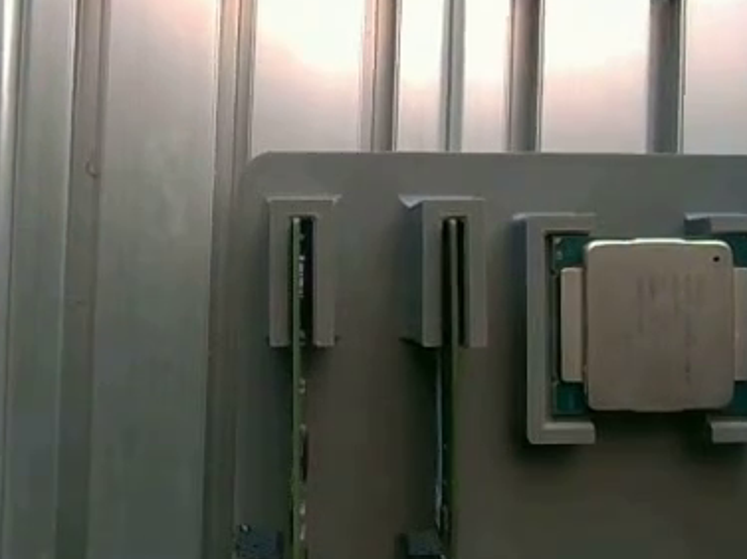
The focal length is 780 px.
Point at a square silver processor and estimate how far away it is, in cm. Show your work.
Location: (656, 294)
Opposite edges: (659, 240), (659, 411)
Size in pixels = 411 − 240 = 171 px
Physical size ≈ 4.3 cm
Distance from the camera = focal length × physical size / size in pixels = 780 × 4.3 / 171 = 19.6 cm
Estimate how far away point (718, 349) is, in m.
0.194
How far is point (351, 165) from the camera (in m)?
0.208
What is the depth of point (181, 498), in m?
0.211
